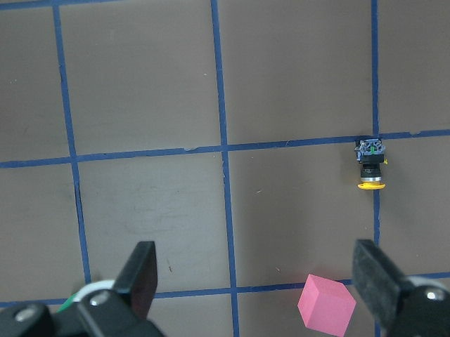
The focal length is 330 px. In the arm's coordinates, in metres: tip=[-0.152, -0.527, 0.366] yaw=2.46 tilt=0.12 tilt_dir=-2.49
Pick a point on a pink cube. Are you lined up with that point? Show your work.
Pink cube: pixel (327, 305)
Going straight down, the gripper lands at: (237, 170)
Offset right in the picture ~ 0.126 m
Offset up in the picture ~ -0.192 m
Picture right, in the arm's axes = (cos(yaw), sin(yaw)) = (cos(2.46), sin(2.46)) = (-0.777, 0.630)
Picture up, in the arm's axes = (-sin(yaw), cos(yaw)) = (-0.630, -0.777)
Move = offset right * picture right + offset up * picture up = 0.126 * (-0.777, 0.630) + (-0.192) * (-0.630, -0.777) = (0.023, 0.229) m
Target = tip + move = (-0.152, -0.527) + (0.023, 0.229) = (-0.129, -0.298) m
Distance to move = sqrt(0.023**2 + 0.229**2) = 0.230 m
Lined up (within 0.02 m)? 0.230 >= 0.02, so no
